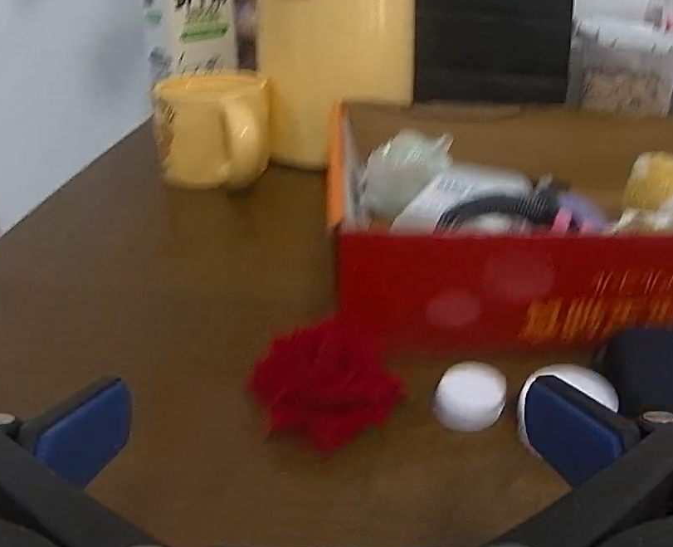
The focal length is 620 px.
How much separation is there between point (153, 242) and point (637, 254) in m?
0.298

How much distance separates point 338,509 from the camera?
217 mm

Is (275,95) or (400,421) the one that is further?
(275,95)

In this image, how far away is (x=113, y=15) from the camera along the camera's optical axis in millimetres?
727

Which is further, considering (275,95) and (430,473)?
(275,95)

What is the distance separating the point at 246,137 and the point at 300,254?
4.15 inches

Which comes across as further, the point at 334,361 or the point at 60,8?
the point at 60,8

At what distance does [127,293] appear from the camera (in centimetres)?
34.8

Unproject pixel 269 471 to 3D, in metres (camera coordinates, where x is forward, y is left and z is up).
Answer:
(0.235, 0.026, -0.078)

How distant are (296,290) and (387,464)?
0.458ft

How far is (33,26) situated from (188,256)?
0.582 meters

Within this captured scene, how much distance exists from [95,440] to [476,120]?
40.1cm

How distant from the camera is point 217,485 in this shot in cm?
22.7

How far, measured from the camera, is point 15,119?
0.812 metres

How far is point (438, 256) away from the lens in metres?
0.260

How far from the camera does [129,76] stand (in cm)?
76.6

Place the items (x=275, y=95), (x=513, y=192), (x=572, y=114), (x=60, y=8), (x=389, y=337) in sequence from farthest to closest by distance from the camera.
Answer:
(x=60, y=8) → (x=275, y=95) → (x=572, y=114) → (x=513, y=192) → (x=389, y=337)

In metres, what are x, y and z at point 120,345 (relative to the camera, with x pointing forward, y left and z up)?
(0.304, 0.110, -0.038)

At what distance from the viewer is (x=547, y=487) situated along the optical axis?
221 mm

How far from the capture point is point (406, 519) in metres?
0.213

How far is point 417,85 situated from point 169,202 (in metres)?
0.301

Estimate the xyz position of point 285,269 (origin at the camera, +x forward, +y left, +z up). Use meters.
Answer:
(0.374, 0.030, 0.002)

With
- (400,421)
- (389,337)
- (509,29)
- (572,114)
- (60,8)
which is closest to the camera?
(400,421)
